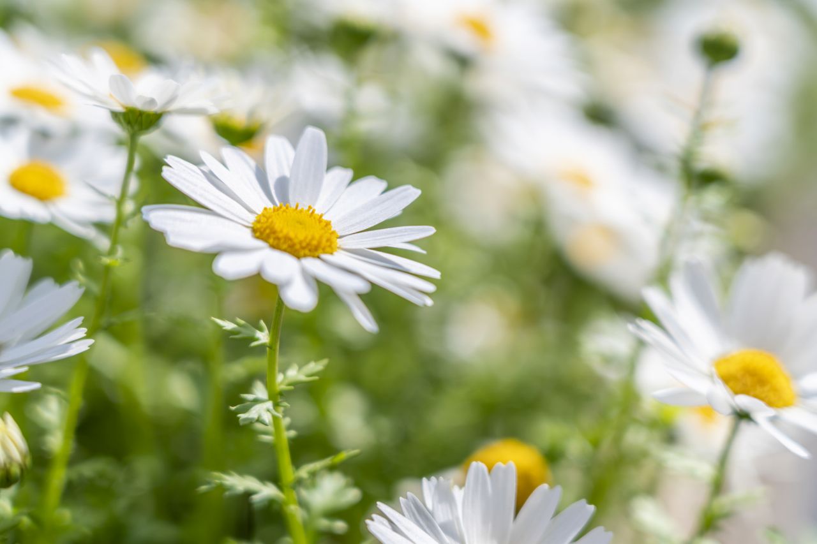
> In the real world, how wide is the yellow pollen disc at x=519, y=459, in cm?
About 1.3 cm.
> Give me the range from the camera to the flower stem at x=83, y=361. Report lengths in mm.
About 203 mm.
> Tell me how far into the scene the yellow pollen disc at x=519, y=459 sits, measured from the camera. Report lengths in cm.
About 21.8 cm.
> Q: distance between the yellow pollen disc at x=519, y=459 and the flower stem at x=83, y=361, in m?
About 0.074 m.
